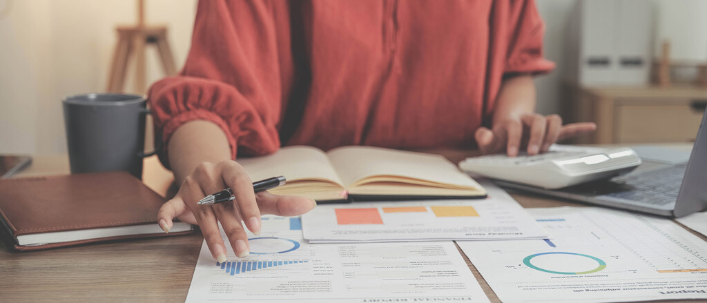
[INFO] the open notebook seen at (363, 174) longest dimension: 27.0 centimetres
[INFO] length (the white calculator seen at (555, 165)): 19.7 centimetres
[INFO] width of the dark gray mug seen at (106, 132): 11.1 centimetres
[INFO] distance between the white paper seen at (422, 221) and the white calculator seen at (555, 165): 17.2 centimetres
